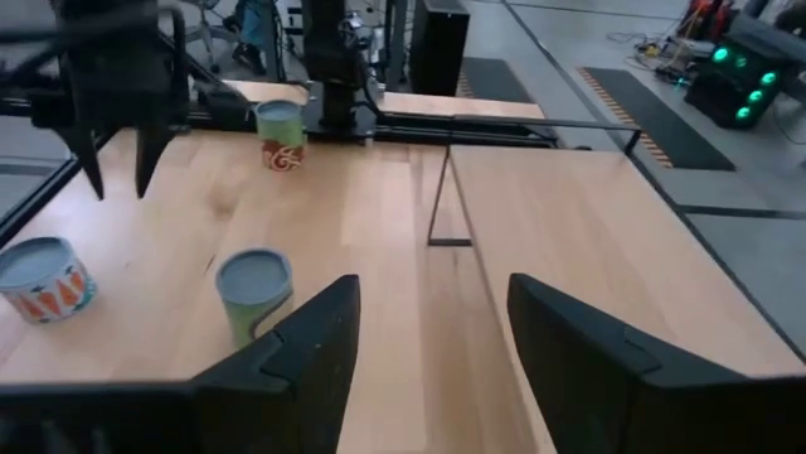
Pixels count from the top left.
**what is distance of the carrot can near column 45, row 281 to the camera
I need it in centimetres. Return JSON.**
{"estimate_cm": 36.9}

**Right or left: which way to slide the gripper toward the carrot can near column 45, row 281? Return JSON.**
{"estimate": "left"}

